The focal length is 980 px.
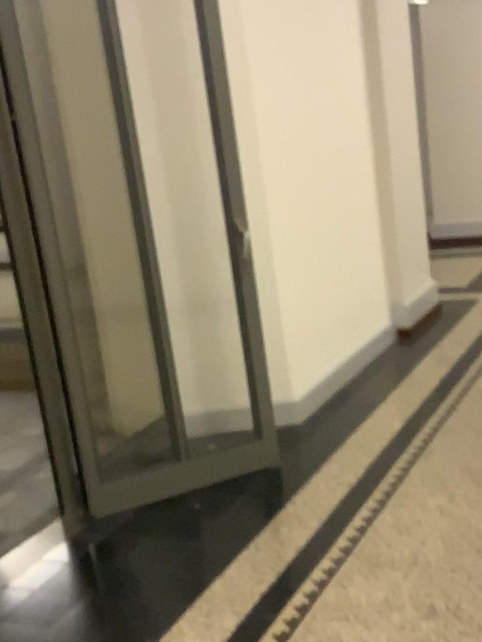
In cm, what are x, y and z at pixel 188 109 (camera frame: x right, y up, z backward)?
(-24, 95, -439)

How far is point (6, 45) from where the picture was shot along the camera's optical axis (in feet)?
11.5

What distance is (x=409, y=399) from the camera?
4.63 m

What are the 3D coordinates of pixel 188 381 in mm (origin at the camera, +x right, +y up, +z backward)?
(-244, -275, -4488)

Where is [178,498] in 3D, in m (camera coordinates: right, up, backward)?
(-0.25, -0.71, -3.92)

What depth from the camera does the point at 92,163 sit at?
177 inches

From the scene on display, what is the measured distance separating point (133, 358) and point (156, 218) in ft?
2.19

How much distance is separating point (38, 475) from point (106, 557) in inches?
43.9

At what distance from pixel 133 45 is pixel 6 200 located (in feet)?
3.52

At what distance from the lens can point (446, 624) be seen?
2.73m

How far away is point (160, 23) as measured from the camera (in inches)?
169

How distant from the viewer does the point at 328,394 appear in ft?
16.1

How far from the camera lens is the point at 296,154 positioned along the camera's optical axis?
4.82m

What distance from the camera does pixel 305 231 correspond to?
193 inches

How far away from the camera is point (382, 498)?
11.9 feet

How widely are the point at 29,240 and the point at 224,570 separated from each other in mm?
1442
